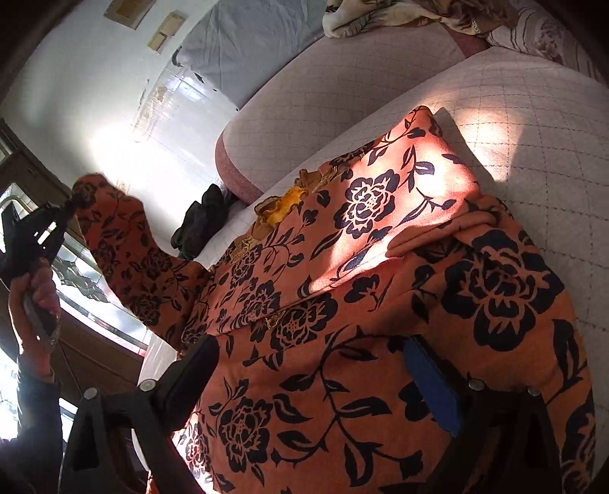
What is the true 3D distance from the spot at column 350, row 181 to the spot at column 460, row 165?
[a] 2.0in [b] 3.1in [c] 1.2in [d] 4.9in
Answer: [d]
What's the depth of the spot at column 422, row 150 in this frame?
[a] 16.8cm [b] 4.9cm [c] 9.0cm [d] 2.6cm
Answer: [a]
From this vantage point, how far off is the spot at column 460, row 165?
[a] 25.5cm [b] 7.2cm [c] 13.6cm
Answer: [c]
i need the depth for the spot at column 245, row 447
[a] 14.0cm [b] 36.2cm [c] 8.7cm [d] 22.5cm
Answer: [a]
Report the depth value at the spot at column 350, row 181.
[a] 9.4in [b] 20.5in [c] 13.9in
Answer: [a]
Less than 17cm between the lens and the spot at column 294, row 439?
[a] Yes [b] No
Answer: [a]
